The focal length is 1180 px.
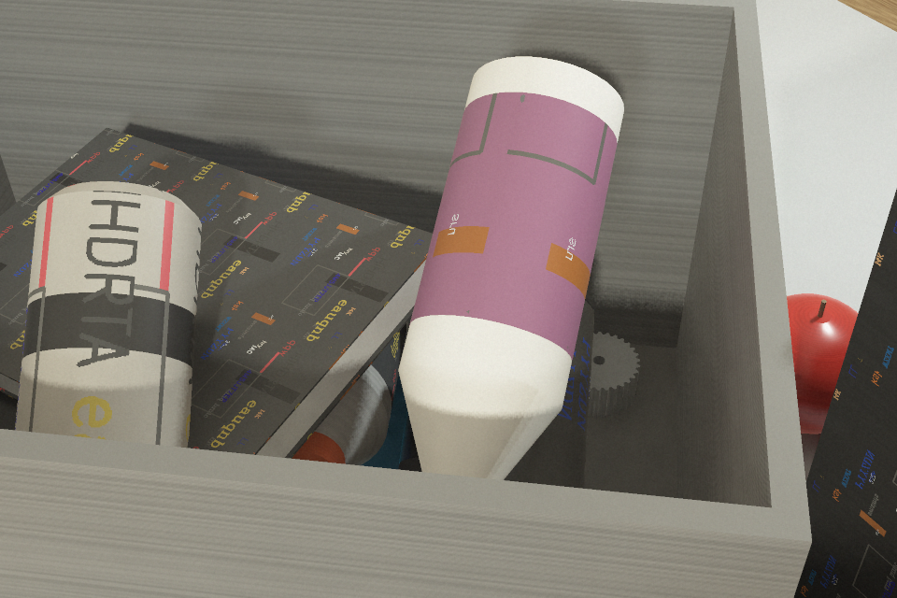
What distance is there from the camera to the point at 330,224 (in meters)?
0.500

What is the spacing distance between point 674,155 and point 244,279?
230 millimetres

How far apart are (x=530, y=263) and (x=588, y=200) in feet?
0.121

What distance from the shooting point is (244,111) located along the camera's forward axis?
1.982 ft

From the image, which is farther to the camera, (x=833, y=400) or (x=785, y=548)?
(x=833, y=400)

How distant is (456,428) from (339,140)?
251mm

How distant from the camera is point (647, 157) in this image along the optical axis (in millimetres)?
589

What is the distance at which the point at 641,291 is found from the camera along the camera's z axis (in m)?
0.649

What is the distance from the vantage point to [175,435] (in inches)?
16.31

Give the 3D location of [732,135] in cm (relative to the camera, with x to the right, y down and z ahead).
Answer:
(11.9, -6.9, 49.2)

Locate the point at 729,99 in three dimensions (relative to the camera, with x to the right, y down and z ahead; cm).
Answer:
(12.3, -8.7, 51.4)

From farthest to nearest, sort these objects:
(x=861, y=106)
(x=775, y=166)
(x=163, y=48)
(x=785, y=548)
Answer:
(x=861, y=106)
(x=775, y=166)
(x=163, y=48)
(x=785, y=548)

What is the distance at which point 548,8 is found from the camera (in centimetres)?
54.1

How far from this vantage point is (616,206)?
0.612 metres

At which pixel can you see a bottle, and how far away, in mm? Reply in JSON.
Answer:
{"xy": [508, 264], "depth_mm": 406}

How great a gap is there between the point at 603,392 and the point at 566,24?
0.196m

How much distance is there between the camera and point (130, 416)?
1.316 ft

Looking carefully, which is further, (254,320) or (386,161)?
(386,161)
